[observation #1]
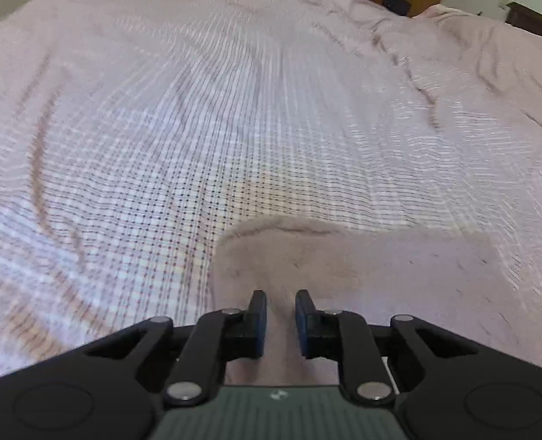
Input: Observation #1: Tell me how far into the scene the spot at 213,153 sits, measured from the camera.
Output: 31.6 cm
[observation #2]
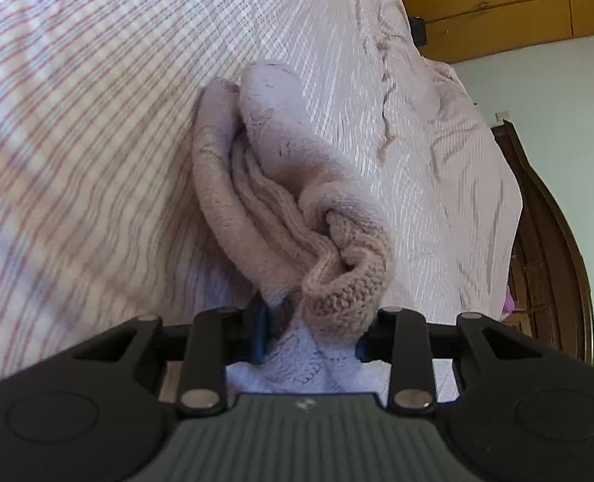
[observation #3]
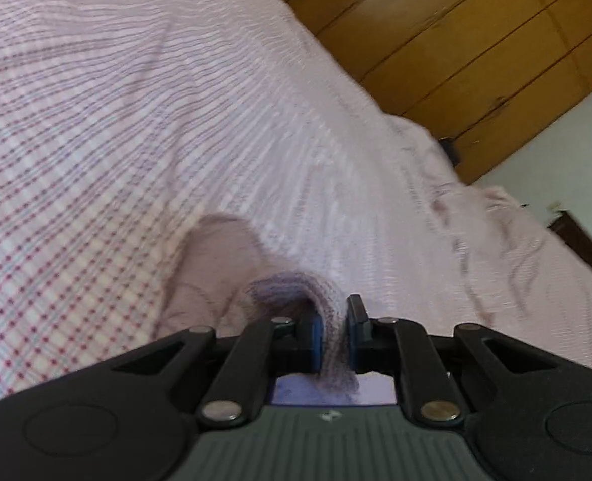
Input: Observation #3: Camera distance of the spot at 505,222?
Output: 135.1 cm
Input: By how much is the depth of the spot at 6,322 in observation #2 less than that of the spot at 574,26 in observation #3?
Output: 208.7 cm
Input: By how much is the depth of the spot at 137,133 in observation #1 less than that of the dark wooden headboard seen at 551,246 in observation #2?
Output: 114.7 cm
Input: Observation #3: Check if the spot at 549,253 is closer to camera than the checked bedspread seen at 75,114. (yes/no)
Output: No
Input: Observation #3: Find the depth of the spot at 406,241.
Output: 56.3 cm
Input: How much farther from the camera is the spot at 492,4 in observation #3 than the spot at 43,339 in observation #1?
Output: 205.5 cm
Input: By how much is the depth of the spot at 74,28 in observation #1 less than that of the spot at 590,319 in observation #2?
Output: 67.6 cm
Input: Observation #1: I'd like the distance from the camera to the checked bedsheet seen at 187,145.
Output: 31.2 cm
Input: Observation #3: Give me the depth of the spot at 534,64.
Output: 243.0 cm
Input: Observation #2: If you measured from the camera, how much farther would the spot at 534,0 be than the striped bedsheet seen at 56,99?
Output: 207.3 cm
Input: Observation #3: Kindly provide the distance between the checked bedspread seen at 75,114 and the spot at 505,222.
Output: 152.3 cm
